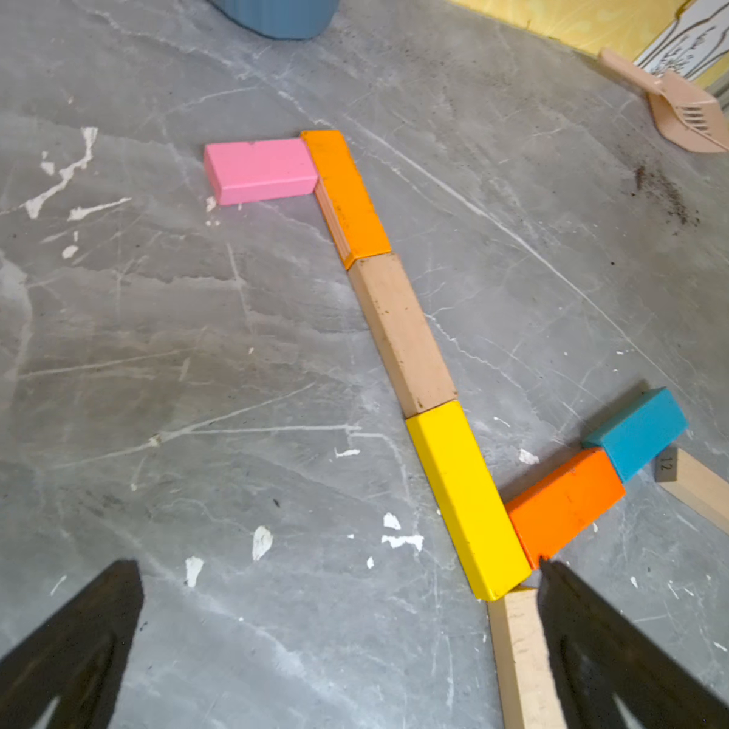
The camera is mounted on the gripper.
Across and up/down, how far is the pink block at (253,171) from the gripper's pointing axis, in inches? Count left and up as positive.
(2, 3)

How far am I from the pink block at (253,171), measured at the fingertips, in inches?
8

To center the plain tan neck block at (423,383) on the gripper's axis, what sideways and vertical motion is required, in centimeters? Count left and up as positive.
(-5, -3)

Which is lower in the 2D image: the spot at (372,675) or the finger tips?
the spot at (372,675)

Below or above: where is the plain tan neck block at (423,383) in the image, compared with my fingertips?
above

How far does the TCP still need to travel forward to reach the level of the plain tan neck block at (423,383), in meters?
0.13

